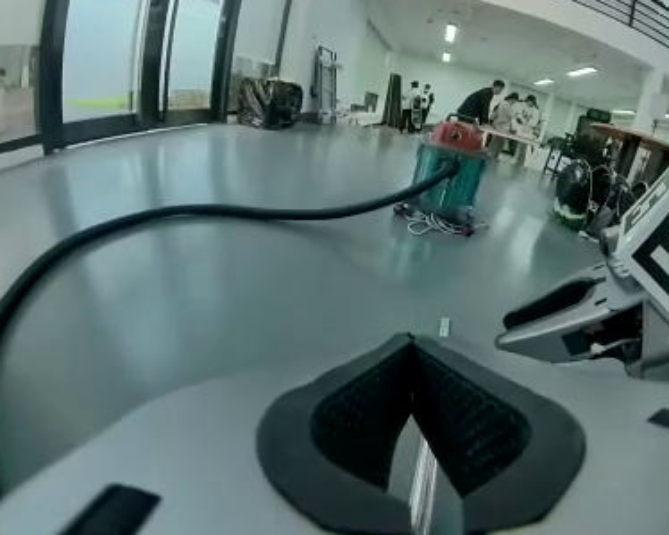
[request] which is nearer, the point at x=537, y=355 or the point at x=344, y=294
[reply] the point at x=537, y=355
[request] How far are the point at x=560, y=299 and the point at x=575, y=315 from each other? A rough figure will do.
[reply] 7 centimetres
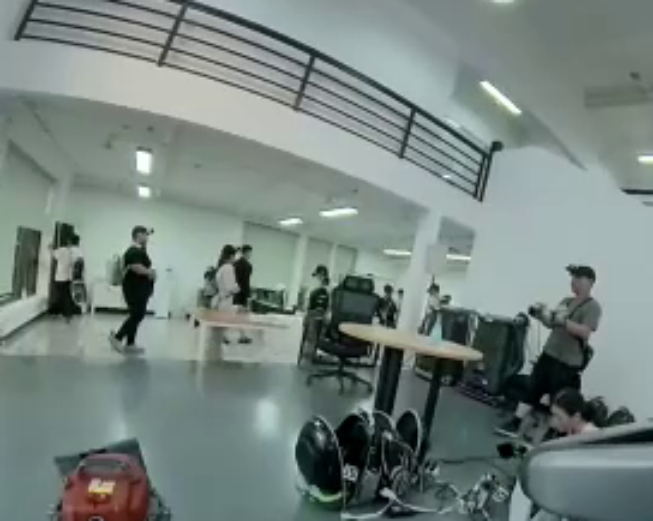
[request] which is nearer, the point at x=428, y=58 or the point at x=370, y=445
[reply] the point at x=370, y=445
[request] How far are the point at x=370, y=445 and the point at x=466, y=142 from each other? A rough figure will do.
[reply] 549 centimetres
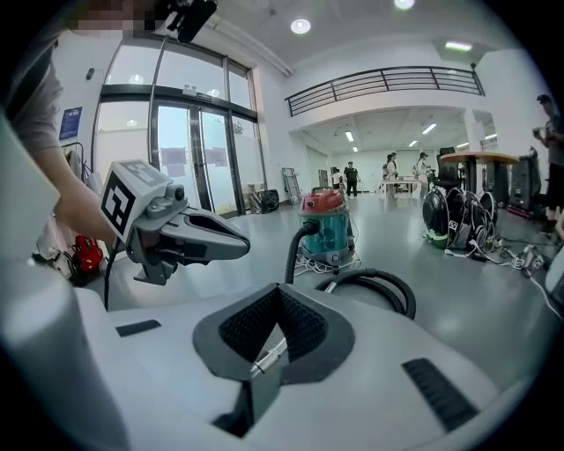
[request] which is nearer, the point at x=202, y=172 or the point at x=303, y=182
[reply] the point at x=202, y=172
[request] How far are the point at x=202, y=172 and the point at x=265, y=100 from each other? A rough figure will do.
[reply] 289 centimetres
